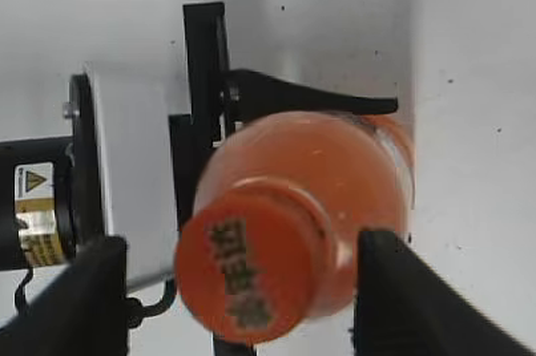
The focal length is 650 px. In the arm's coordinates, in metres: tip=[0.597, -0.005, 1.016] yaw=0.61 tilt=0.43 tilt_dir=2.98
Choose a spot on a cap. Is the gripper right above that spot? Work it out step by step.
Cap: at (254, 275)
Going straight down, the gripper lands at: (243, 279)
Gap right in the picture ≈ 0.002 m
Gap up in the picture ≈ 0.001 m
Picture right, in the arm's axes = (cos(yaw), sin(yaw)) = (cos(0.61), sin(0.61)) = (0.820, 0.573)
Picture up, in the arm's axes = (-sin(yaw), cos(yaw)) = (-0.573, 0.820)
Move = gap right × picture right + gap up × picture up = 0.002 × (0.820, 0.573) + 0.001 × (-0.573, 0.820) = (0.001, 0.002) m
Goal = tip + move = (0.597, -0.005) + (0.001, 0.002) = (0.598, -0.003) m
Length of the move = √(0.001² + 0.002²) = 0.002 m
Lined up (within 0.02 m)? 0.002 < 0.02, so yes
